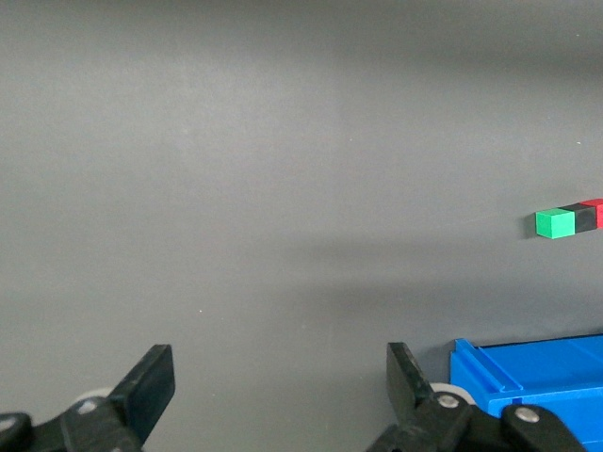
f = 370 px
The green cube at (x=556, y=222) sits 0.53 meters from the camera.
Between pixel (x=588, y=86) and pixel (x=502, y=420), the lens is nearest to pixel (x=502, y=420).
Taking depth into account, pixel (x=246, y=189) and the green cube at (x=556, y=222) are 0.45 meters apart.
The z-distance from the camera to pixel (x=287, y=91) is 0.51 meters.
